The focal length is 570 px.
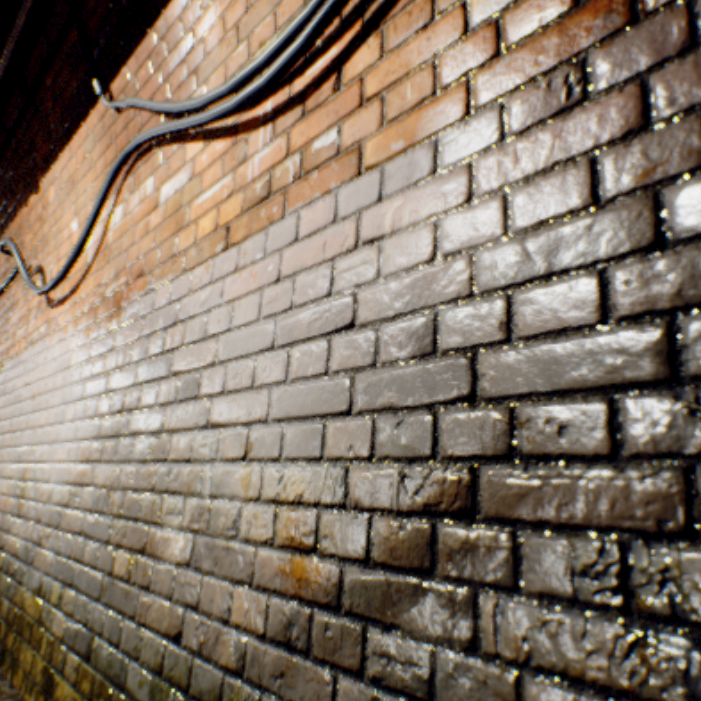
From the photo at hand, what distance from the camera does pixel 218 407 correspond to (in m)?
1.62

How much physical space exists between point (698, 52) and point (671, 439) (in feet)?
1.74

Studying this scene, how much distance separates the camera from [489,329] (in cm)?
96

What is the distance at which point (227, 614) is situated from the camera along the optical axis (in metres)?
1.38

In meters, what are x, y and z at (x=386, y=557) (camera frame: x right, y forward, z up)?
(0.06, 1.04, -0.37)

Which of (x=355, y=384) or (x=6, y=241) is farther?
(x=6, y=241)

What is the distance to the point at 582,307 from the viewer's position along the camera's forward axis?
0.84m

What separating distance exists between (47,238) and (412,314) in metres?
3.49

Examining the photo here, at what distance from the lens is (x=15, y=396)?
377cm

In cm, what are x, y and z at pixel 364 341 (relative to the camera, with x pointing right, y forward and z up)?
(3, 119, 2)

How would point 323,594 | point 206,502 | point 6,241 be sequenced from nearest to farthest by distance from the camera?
point 323,594 < point 206,502 < point 6,241

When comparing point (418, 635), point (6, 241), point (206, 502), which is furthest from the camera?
point (6, 241)

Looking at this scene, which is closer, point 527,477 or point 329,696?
point 527,477

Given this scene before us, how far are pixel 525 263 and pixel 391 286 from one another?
0.31 meters

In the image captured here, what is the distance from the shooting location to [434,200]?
111cm

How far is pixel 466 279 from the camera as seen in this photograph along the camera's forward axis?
1.01m

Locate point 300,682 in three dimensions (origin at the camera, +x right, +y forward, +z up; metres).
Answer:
(-0.10, 1.14, -0.64)

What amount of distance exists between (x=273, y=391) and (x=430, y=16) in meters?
0.93

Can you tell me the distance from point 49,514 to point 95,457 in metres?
0.57

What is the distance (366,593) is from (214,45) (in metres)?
1.93

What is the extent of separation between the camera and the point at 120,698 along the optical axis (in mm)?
1713

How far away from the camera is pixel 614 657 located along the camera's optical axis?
0.72m
